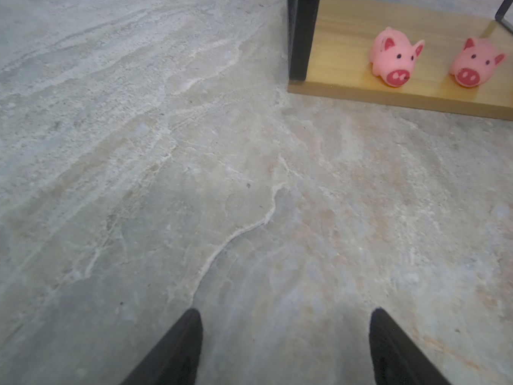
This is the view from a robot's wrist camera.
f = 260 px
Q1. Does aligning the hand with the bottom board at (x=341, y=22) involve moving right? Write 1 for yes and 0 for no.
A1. 1

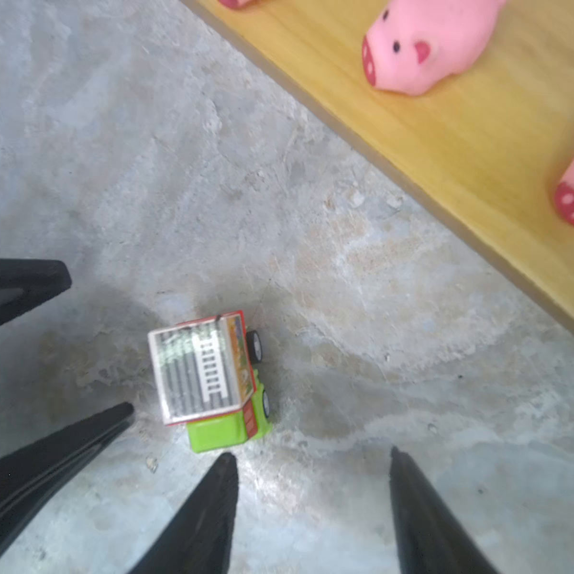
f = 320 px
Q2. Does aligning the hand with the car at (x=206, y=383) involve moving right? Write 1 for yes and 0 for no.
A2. 0

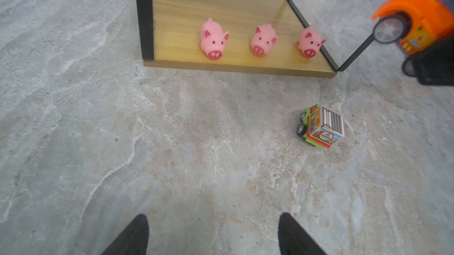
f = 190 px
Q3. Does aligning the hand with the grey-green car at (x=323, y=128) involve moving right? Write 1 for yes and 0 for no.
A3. 1

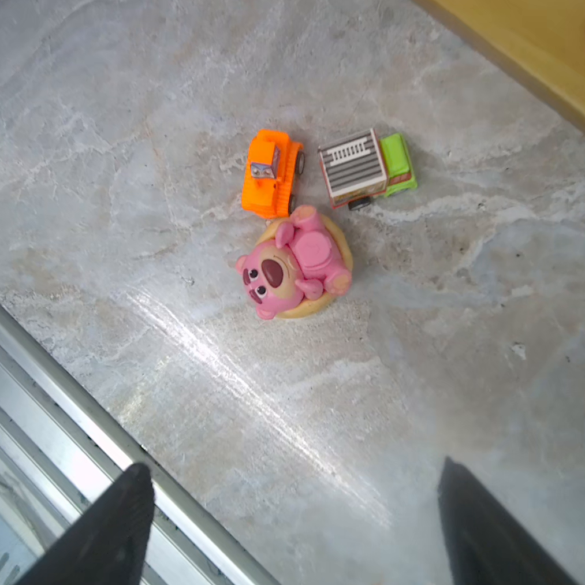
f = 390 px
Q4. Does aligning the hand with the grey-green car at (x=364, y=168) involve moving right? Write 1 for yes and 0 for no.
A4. 1

